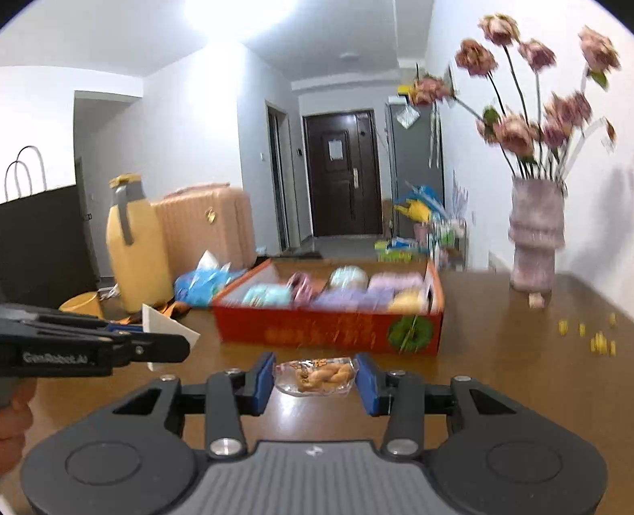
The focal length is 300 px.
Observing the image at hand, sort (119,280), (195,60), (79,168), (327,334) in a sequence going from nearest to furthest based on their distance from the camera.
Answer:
(327,334) < (119,280) < (195,60) < (79,168)

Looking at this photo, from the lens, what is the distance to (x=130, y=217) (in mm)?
547

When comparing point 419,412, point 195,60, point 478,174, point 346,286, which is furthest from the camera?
point 195,60

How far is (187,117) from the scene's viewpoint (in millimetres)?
2816

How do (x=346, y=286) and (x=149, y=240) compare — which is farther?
(x=149, y=240)

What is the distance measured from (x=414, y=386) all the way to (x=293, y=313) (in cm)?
30.7

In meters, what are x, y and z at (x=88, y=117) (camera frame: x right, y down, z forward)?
(-3.328, -2.178, 3.103)

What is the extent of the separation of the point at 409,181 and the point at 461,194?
0.912 m

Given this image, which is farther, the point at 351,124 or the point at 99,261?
the point at 351,124

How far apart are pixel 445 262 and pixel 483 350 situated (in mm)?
1858

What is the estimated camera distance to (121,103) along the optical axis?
2955 millimetres

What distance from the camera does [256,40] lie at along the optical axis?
2.685 metres

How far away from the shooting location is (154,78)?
109.48 inches

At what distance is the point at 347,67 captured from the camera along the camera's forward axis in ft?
12.411

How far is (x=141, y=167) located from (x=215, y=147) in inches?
43.82

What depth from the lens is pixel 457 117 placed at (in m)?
1.903

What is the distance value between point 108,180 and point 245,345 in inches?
162.19

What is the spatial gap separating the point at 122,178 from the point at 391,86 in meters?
4.710

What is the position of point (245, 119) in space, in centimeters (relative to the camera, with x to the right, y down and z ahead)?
(-75.0, -147.9, 288.4)

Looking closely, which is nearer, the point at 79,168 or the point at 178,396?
the point at 178,396

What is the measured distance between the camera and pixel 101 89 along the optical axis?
229.6cm

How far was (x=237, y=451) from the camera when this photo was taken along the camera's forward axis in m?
0.051

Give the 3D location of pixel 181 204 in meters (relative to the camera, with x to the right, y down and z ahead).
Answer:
(-0.326, -0.135, 0.670)
